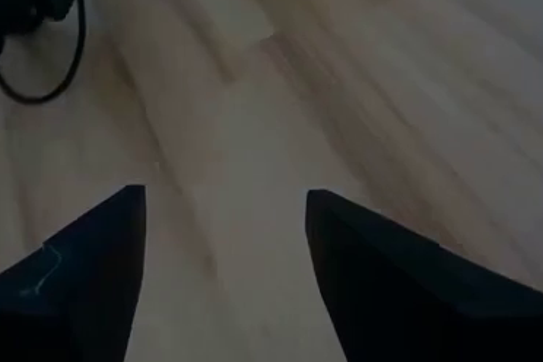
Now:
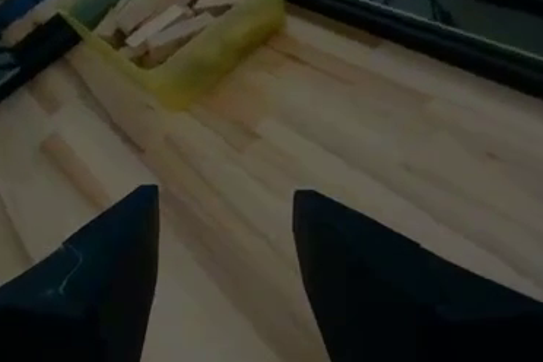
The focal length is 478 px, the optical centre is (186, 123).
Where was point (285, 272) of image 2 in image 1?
[402, 134]
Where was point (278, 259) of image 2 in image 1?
[397, 119]
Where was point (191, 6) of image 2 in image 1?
out of view
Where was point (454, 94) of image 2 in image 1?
out of view
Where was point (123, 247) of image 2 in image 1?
on the gripper
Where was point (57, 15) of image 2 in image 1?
out of view
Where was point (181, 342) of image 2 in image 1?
[277, 179]
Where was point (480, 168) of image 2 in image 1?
out of view
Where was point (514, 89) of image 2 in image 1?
out of view
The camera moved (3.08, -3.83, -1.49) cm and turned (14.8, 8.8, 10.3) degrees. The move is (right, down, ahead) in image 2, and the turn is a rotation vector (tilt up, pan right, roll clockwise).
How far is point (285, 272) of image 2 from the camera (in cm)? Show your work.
Same point in image 1: (402, 134)
Lens distortion: small
Corrected for the turn = (402, 134) rotated by (-14.8, -8.8, -10.3) degrees = (333, 224)
Shift in x = 333 - 285 = 48 px
Pixels from centre = 333 - 186 = 147 px
Depth = (focal length * move right - pixels from centre * move ahead) / shift = (478 * 3.08 - 147 * (-1.49)) / 48 = (1472.24 - (-219.03)) / 48 = 1691.27 / 48 = 35.2 cm
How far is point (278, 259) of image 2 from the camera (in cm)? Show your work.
Same point in image 1: (397, 119)
Lens distortion: small
Corrected for the turn = (397, 119) rotated by (-14.8, -8.8, -10.3) degrees = (325, 211)
Shift in y = 211 - 259 = -48 px
Pixels from centre = 211 - 123 = 88 px
Depth = (focal length * move down - pixels from centre * move ahead) / shift = (478 * (-3.83) - 88 * (-1.49)) / (-48) = (-1830.74 - (-131.12)) / (-48) = -1699.62 / (-48) = 35.4 cm
